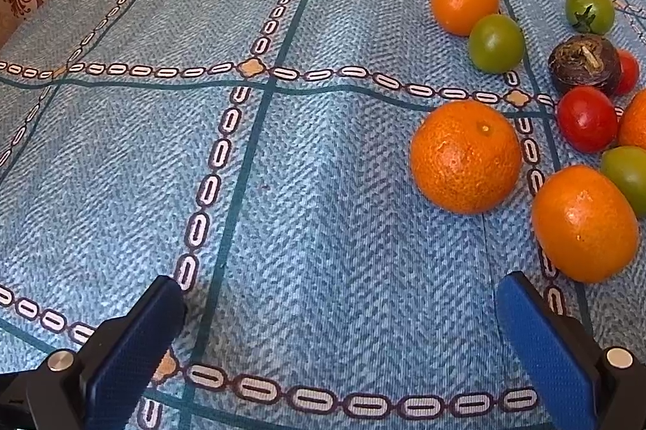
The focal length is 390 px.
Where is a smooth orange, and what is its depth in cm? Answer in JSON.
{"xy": [463, 152], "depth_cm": 11.6}
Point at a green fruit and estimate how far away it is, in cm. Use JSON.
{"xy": [494, 39], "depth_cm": 16.3}
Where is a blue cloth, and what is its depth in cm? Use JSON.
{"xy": [253, 56], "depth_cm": 17.6}
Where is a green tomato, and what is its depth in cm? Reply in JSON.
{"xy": [589, 7], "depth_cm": 18.7}
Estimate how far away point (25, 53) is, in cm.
19.1
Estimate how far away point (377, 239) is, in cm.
12.8
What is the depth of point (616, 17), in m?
0.221
